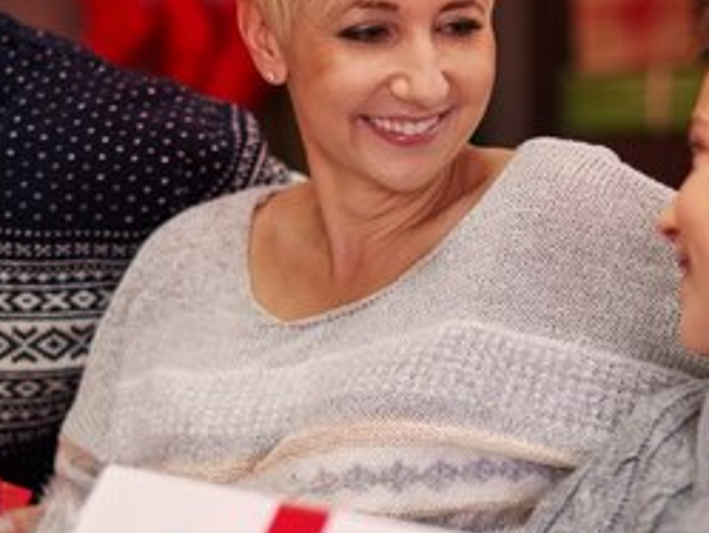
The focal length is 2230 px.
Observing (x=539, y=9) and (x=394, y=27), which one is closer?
(x=394, y=27)

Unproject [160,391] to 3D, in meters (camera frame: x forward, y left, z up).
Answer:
(2.02, 0.18, -0.11)

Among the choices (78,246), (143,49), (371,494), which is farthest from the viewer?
(143,49)

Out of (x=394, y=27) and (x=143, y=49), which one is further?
(x=143, y=49)

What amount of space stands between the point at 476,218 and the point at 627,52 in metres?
3.83

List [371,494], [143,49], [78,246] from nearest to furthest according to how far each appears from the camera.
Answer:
1. [371,494]
2. [78,246]
3. [143,49]

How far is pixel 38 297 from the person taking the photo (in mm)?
2296

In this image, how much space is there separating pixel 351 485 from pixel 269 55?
0.41 metres

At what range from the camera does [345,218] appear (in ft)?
6.52

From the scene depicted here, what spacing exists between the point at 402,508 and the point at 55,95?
735 millimetres

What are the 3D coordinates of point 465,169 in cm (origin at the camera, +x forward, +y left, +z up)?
(202, -10, 9)

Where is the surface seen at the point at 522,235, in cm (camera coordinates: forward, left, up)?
(190, -14, 3)

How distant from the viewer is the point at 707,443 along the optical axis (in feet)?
5.33

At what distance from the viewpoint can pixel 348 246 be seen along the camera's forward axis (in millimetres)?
1993

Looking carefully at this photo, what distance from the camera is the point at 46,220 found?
2.30 metres

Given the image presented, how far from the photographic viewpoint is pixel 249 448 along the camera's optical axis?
6.39ft

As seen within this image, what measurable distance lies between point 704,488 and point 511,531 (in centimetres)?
25

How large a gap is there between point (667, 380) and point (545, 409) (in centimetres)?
10

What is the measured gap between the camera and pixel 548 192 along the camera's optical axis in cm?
192

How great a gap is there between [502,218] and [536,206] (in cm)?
3

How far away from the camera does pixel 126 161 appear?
231 centimetres

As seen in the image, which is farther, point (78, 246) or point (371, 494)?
point (78, 246)

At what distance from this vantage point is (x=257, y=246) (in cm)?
210
